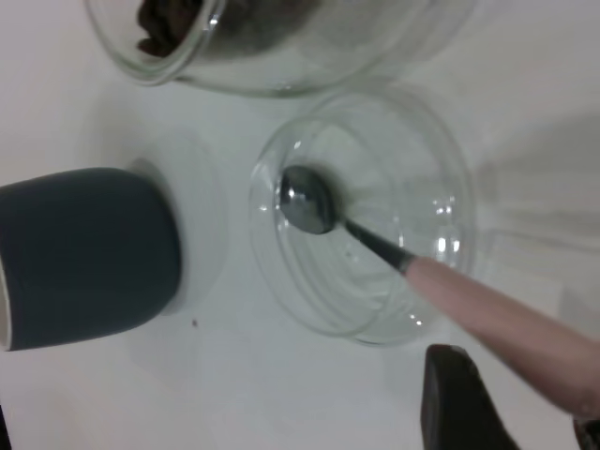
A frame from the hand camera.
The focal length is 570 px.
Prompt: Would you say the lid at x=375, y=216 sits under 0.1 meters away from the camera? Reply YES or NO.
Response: NO

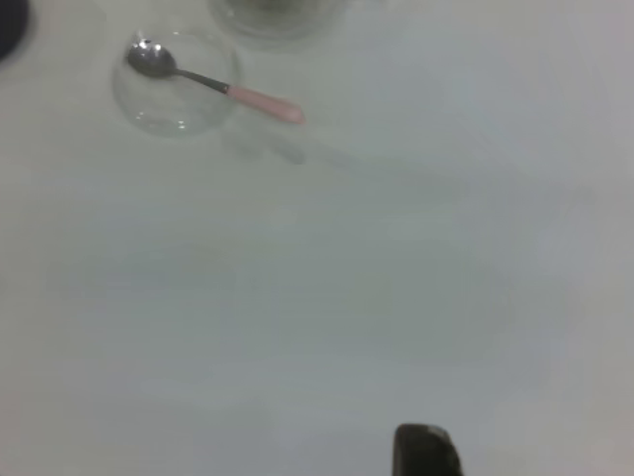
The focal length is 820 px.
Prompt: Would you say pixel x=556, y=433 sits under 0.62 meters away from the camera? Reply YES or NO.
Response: YES

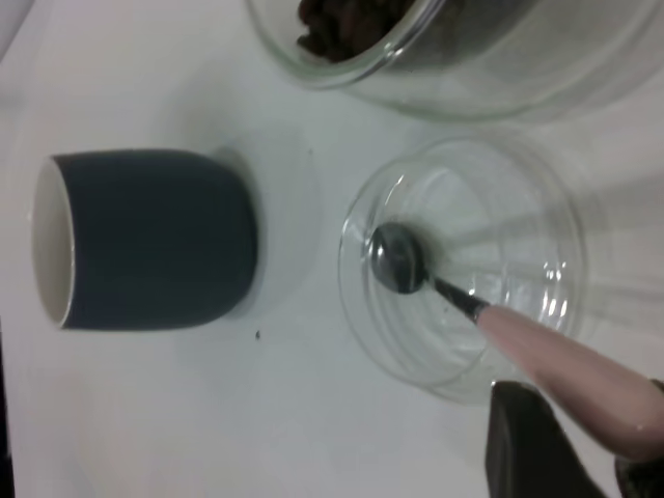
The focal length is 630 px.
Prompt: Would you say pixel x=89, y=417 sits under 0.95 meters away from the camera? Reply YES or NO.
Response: YES

